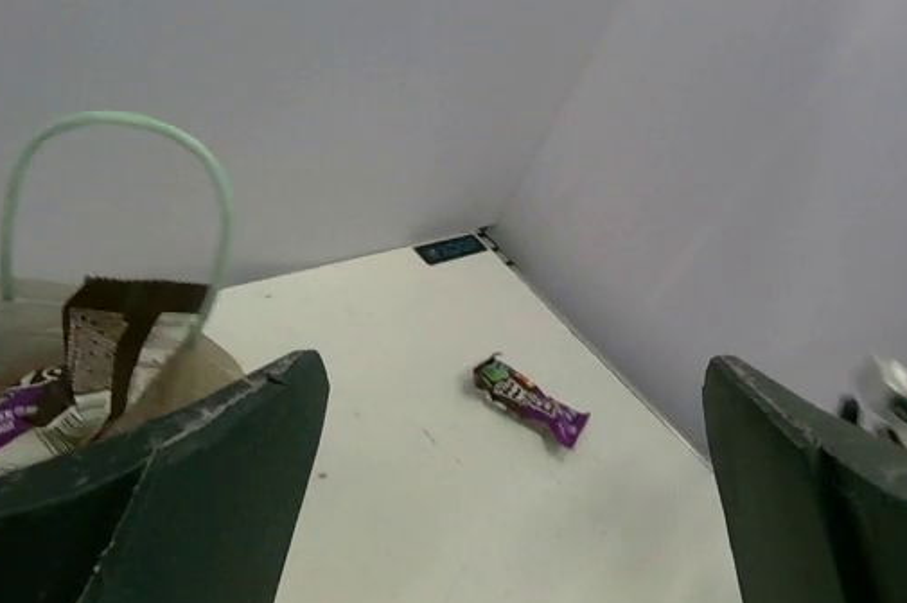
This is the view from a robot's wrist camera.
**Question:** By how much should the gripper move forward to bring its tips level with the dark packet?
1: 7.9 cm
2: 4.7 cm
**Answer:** 1: 7.9 cm

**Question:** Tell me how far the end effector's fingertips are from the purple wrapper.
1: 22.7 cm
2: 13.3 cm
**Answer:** 1: 22.7 cm

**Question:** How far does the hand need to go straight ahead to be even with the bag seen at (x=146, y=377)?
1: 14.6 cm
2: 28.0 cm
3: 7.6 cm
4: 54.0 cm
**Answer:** 3: 7.6 cm

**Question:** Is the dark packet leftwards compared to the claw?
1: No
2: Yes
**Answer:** 2: Yes

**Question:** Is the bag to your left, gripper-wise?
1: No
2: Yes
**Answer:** 2: Yes

